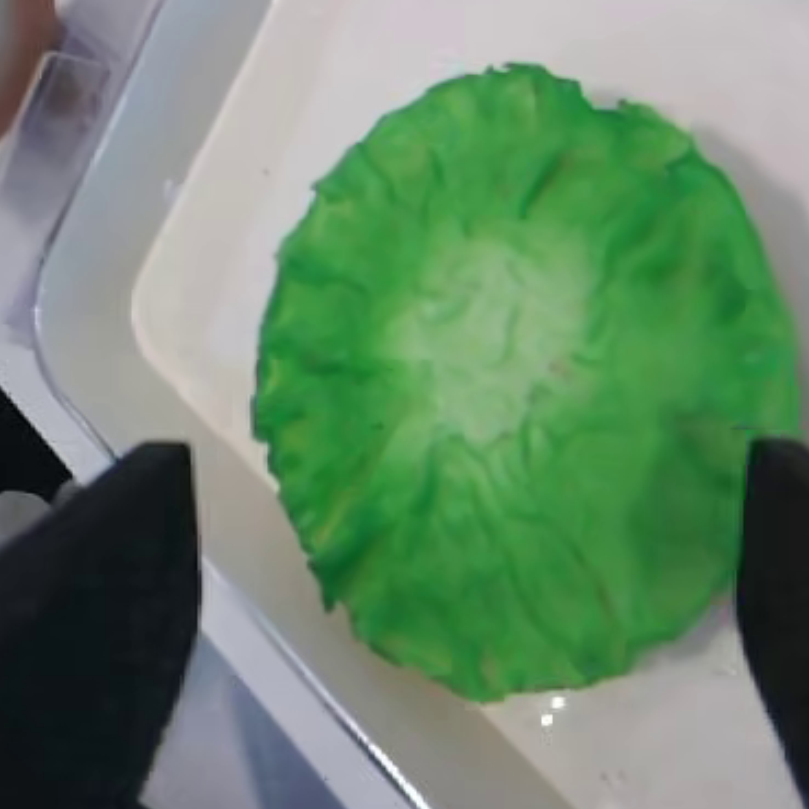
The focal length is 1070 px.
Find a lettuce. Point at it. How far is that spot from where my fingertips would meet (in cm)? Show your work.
Where the fingertips would meet: pixel (467, 510), depth ≈ 12.2 cm
Lettuce: pixel (520, 369), depth ≈ 19.8 cm
Forward = object depth - fingertip depth = 19.8 - 12.2 = 7.6 cm
Right of the fingertips ≈ 1.0 cm
Down from the fingertips ≈ -1.1 cm
Straight-line distance = √(forward² + right² + down²) = √(7.6² + 1.0² + (-1.1)²) = 7.7 cm
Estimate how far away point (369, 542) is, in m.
0.210
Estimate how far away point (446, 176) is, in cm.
20.7
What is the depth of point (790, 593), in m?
0.106
